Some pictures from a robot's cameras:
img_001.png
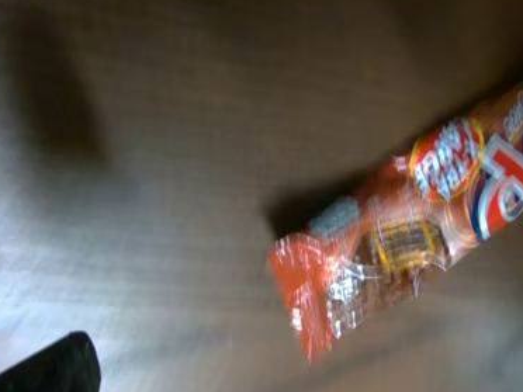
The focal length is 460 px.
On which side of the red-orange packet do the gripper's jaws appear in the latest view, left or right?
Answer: Left
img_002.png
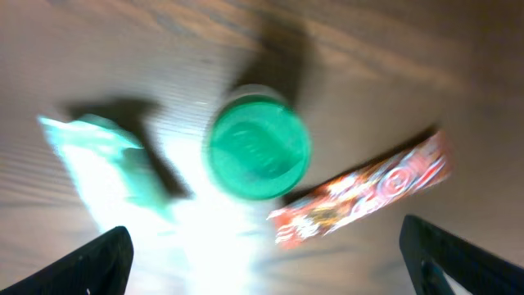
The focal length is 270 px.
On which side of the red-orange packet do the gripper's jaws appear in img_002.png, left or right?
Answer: Left
